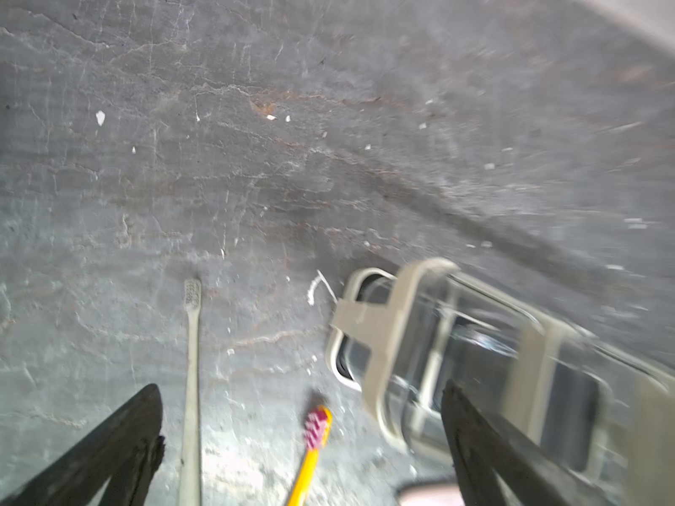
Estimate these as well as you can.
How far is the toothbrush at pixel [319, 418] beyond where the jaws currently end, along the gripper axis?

That'd be 7 cm.

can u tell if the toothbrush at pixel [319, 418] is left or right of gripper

That's right.

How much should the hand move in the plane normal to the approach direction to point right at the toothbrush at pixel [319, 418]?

You'd move 1 cm to the right and 11 cm down.

